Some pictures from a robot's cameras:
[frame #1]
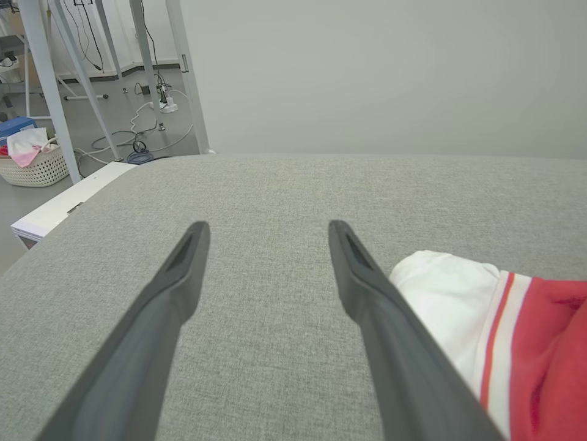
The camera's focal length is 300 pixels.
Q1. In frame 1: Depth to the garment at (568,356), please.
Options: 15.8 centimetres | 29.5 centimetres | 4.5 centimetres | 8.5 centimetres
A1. 15.8 centimetres

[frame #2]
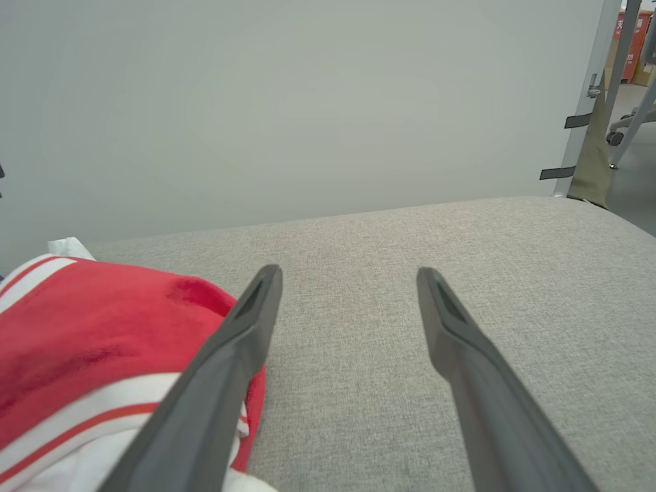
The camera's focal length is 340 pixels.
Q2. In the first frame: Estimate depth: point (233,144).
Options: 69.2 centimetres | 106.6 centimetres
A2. 69.2 centimetres

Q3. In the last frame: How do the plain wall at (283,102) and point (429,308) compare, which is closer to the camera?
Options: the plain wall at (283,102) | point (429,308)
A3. point (429,308)

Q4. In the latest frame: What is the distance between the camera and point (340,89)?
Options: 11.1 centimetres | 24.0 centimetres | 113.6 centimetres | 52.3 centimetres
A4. 52.3 centimetres

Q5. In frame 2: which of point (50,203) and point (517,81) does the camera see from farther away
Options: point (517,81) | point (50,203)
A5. point (50,203)

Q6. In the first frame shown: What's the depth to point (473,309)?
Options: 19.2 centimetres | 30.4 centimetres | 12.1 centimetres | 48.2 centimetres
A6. 19.2 centimetres

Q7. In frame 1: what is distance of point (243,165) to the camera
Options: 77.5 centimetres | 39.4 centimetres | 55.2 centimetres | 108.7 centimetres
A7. 39.4 centimetres

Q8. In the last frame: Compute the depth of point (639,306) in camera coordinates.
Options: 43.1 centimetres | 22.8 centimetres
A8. 22.8 centimetres

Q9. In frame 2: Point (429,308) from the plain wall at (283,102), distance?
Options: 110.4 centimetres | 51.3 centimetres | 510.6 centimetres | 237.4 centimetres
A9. 51.3 centimetres

